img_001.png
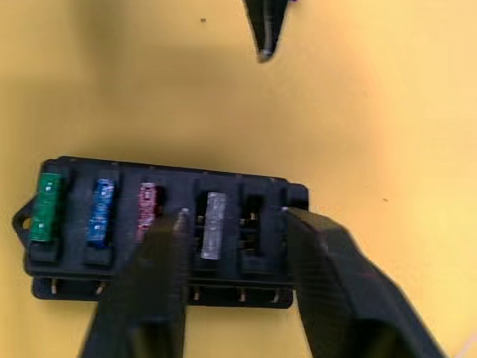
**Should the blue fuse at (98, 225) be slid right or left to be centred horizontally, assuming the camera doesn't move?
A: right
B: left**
A

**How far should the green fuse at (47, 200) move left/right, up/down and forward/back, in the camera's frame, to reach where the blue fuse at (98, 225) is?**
16mm right, 8mm down, 0mm back.

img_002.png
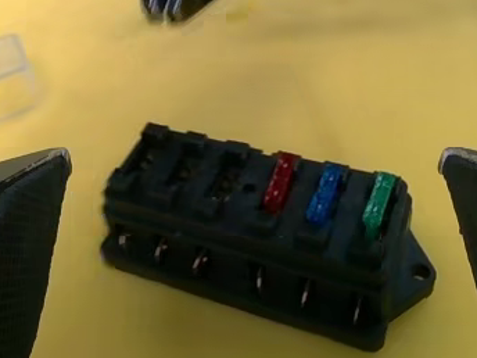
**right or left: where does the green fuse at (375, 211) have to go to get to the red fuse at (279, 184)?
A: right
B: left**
B

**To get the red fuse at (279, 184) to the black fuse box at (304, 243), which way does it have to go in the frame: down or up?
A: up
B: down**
B

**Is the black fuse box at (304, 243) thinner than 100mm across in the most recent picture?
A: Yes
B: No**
A

